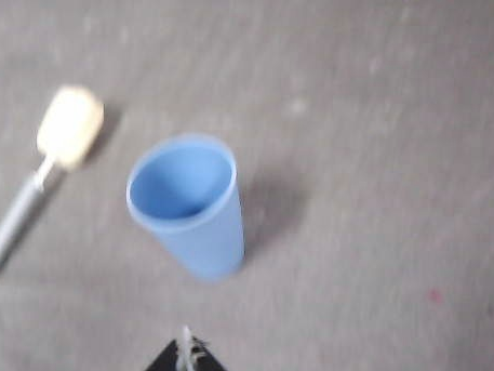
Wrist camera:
What distance is the cup from the robot's fingertips?
=> 0.280m
How far should the hand move laterally to line up with the brush?
=> 0.168m left
How far forward is the brush, measured from the fingertips along where the gripper points?
=> 0.391m
